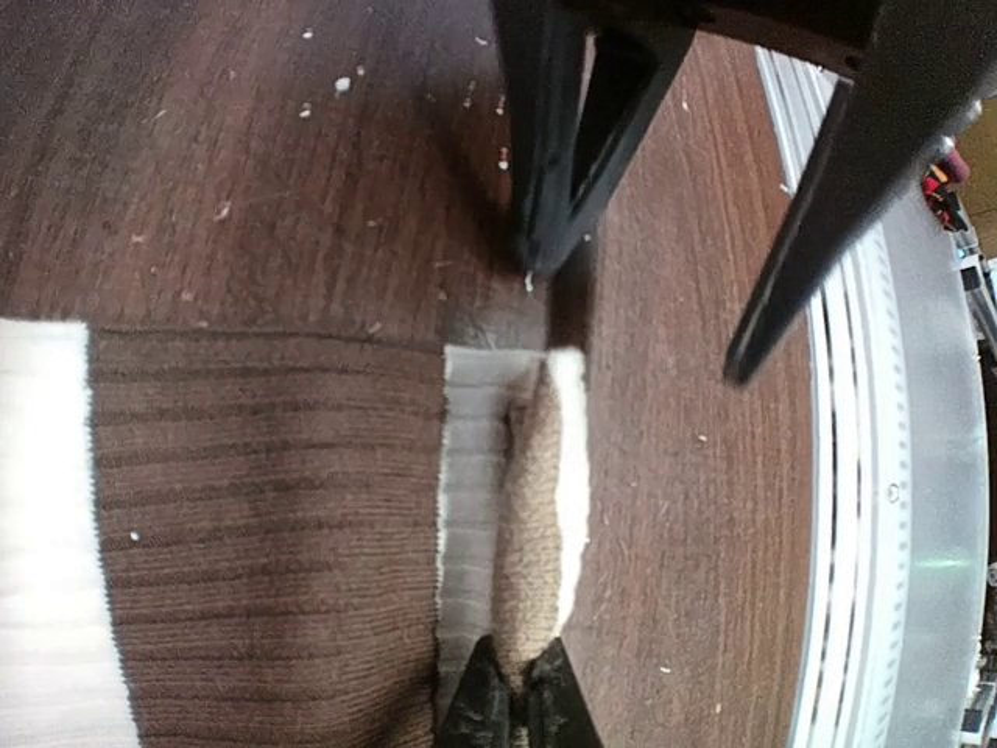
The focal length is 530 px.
<question>In the wrist view, how should the gripper be shifted to sit in line with the socks located at (265,546), in cm?</question>
<answer>left: 4.2 cm, up: 3.1 cm</answer>
<question>For alignment with the metal rail located at (904,468), what lateral step should the arm take, in cm?</question>
<answer>right: 21.5 cm</answer>
<question>How far does the arm still need to advance before the fingertips are even with the metal rail located at (904,468), in cm?</question>
<answer>13.4 cm</answer>
